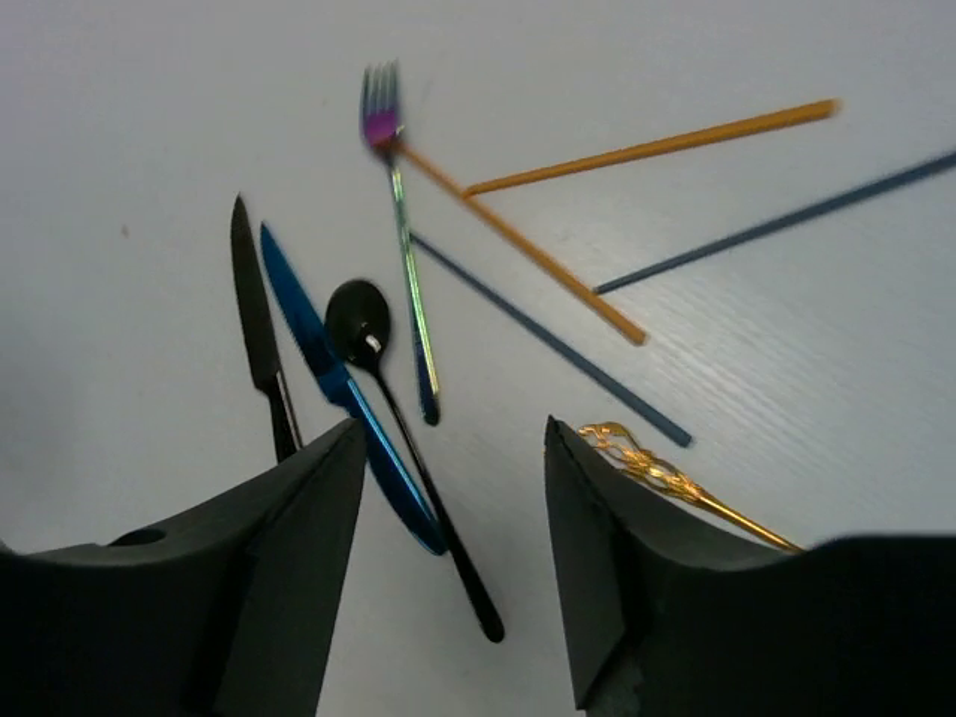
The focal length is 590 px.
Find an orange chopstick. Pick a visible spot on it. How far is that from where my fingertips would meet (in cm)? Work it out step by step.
Where the fingertips would meet: pixel (453, 432), depth ≈ 14.9 cm
Orange chopstick: pixel (439, 178), depth ≈ 32.8 cm
Ahead = object depth − fingertip depth = 32.8 − 14.9 = 17.9 cm
Right of the fingertips ≈ -1.5 cm
Down from the fingertips ≈ -12.3 cm
Straight-line distance = √(ahead² + right² + down²) = √(17.9² + (-1.5)² + (-12.3)²) = 21.8 cm
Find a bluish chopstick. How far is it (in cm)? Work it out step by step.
Location: (526, 321)
Edges: (412, 240), (689, 443)
Apparent size = √((689 − 412)² + (443 − 240)²) = 343 px
True size ≈ 18.3 cm
Distance from the camera = focal length × true size ÷ apparent size = 590 × 18.3 ÷ 343 = 31.5 cm
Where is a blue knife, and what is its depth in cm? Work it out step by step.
Location: (339, 389)
Edges: (262, 251), (435, 553)
Apparent size = √((435 − 262)² + (553 − 251)²) = 348 px
True size ≈ 20.2 cm
Distance from the camera = focal length × true size ÷ apparent size = 590 × 20.2 ÷ 348 = 34.2 cm
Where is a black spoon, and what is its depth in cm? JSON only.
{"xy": [356, 314], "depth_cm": 32.6}
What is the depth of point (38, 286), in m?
0.383
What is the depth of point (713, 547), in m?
0.073
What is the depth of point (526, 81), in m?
0.323
